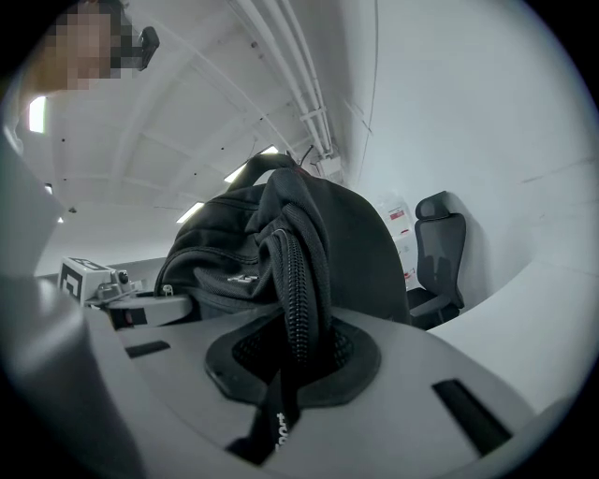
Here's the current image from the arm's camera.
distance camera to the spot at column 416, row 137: 0.69 m
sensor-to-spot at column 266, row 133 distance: 2.56 m
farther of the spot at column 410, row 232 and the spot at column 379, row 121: The spot at column 410, row 232
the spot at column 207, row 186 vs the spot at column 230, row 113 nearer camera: The spot at column 230, row 113
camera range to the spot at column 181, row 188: 3.09 m
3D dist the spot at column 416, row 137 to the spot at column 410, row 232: 1.00 m
